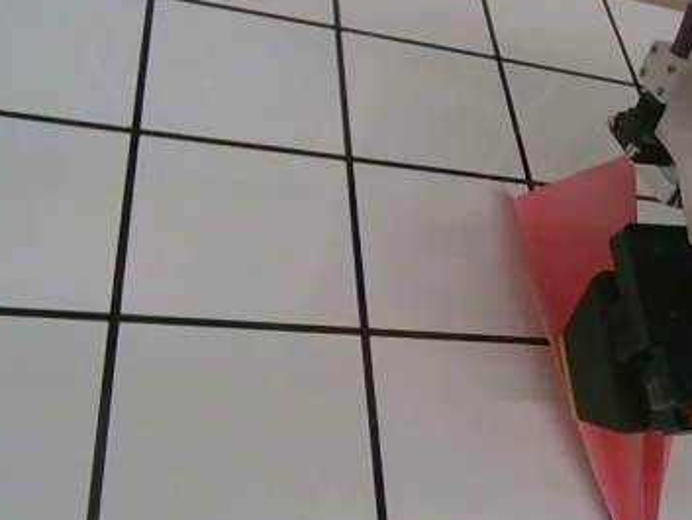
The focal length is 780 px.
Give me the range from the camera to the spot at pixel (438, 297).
~13.9 inches
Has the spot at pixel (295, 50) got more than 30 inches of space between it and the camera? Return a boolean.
false
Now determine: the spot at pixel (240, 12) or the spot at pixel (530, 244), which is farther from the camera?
the spot at pixel (240, 12)
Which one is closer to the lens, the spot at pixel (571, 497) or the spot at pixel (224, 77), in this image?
the spot at pixel (571, 497)
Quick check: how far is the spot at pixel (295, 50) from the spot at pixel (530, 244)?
~6.6 inches
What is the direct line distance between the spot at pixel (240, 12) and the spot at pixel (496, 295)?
~8.3 inches
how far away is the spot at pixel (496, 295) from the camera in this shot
~14.2 inches
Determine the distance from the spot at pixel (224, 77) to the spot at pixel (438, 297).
~6.2 inches
